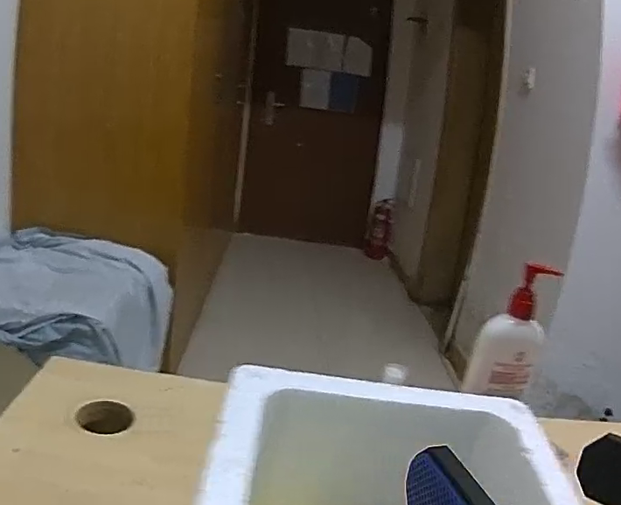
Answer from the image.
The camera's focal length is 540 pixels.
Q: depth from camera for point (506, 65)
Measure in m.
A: 2.24
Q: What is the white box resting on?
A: It is resting on a light wooden tabletop.
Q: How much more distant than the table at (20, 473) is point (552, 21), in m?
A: 1.42
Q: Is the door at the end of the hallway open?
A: No, that door is closed.
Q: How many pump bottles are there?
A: There is one pump bottle.
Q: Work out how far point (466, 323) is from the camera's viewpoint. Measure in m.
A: 2.47
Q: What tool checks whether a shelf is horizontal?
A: A spirit level
